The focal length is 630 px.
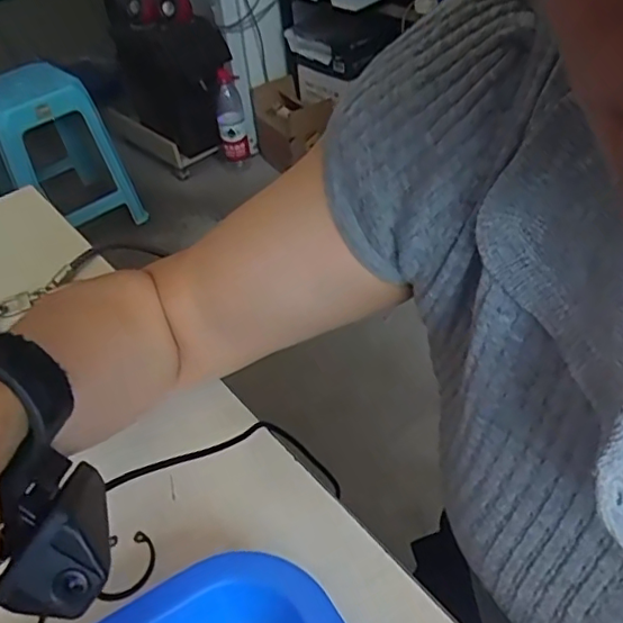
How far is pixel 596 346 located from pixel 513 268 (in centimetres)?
4.1

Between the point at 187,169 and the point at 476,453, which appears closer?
the point at 476,453

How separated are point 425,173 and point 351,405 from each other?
103.5 centimetres

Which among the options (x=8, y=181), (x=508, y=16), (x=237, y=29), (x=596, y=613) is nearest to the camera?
(x=508, y=16)

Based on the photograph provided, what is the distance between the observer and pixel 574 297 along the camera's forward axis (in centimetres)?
20.6

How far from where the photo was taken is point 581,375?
0.655 feet

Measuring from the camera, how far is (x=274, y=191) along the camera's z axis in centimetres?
31.9

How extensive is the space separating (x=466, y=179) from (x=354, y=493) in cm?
108.3

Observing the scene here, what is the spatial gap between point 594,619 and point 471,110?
0.196 metres

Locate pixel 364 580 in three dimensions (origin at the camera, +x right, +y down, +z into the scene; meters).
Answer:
(0.026, 0.132, 0.309)

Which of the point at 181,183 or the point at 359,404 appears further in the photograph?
the point at 181,183

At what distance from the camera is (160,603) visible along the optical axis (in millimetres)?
276

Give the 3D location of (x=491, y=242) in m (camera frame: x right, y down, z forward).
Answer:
(0.063, -0.024, 0.221)

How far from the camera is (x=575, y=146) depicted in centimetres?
19.9

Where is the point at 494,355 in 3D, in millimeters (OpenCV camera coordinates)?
(70, 17, 243)

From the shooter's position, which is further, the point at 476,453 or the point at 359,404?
the point at 359,404

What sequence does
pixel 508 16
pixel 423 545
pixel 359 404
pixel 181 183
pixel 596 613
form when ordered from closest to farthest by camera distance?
pixel 508 16, pixel 596 613, pixel 423 545, pixel 359 404, pixel 181 183

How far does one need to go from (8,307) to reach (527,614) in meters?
0.402

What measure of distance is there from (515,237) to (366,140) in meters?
0.071

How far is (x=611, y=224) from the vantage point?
7.47 inches

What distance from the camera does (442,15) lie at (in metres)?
0.227

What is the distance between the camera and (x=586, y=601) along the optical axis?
0.242m

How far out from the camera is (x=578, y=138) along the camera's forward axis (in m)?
0.199
